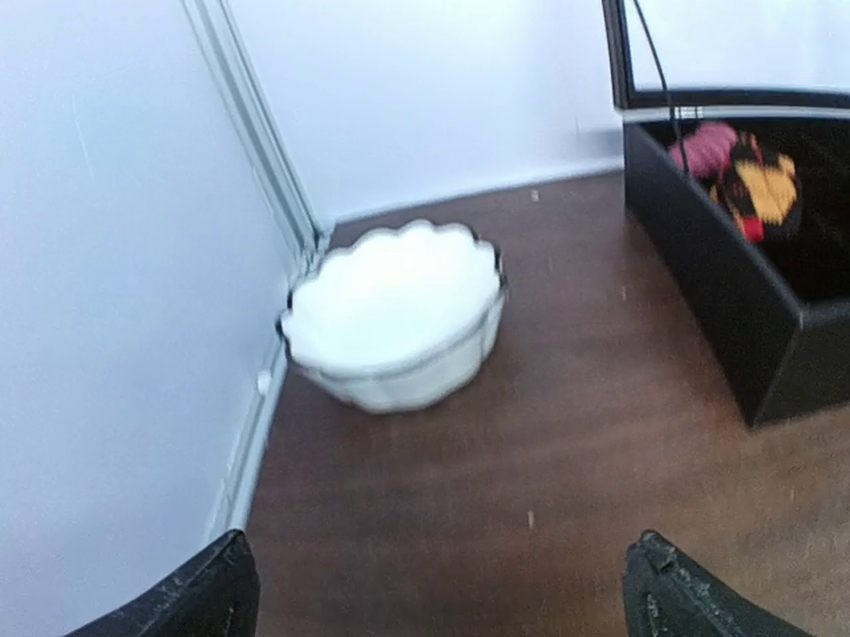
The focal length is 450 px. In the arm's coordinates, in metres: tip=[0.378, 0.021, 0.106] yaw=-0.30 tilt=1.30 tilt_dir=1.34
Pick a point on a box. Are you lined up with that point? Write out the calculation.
Box: at (768, 304)
Going straight down, the gripper lands at: (492, 634)
Offset right in the picture ≈ 0.140 m
Offset up in the picture ≈ 0.092 m
Picture right, in the arm's axes = (cos(yaw), sin(yaw)) = (cos(-0.30), sin(-0.30)) = (0.955, -0.296)
Picture up, in the arm's axes = (-sin(yaw), cos(yaw)) = (0.296, 0.955)
Move = offset right · picture right + offset up · picture up = 0.140 · (0.955, -0.296) + 0.092 · (0.296, 0.955) = (0.161, 0.046) m
Goal = tip + move = (0.378, 0.021) + (0.161, 0.046) = (0.539, 0.067) m
Length of the move = √(0.161² + 0.046²) = 0.167 m
Lined up (within 0.02 m)? 0.167 ≥ 0.02, so no
